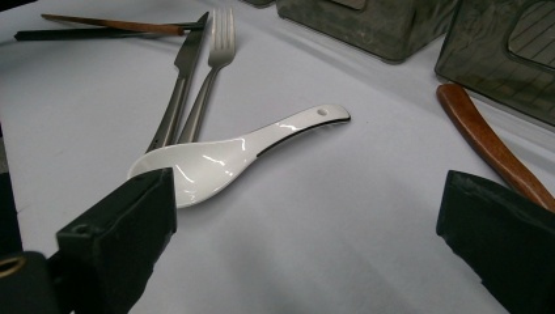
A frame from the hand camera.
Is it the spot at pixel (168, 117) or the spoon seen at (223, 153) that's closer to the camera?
The spoon seen at (223, 153) is nearer.

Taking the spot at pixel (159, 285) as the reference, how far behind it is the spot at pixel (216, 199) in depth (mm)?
Roughly 27 mm farther from the camera.

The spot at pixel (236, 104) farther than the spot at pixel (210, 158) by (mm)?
Close to 49 mm.

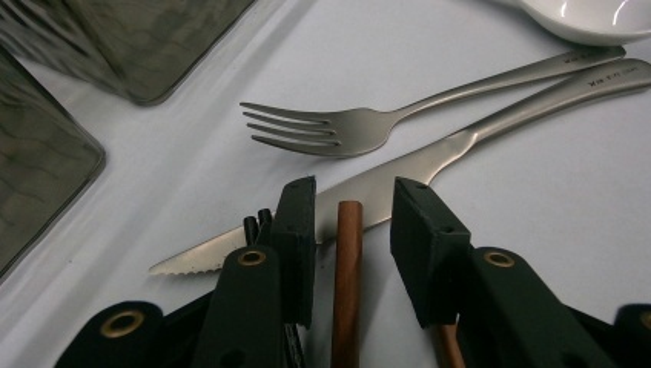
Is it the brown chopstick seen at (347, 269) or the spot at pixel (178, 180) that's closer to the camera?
The brown chopstick seen at (347, 269) is nearer.

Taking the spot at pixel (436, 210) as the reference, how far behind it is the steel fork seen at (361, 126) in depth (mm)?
Roughly 68 mm farther from the camera.

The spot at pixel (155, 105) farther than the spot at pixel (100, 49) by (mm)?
Close to 28 mm.

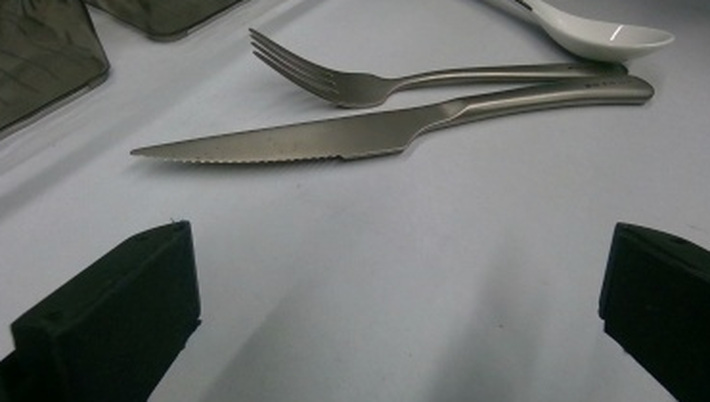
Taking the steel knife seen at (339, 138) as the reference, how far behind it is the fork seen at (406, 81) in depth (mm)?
Roughly 28 mm farther from the camera.

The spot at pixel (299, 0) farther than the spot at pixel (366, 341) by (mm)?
Close to 112 mm.

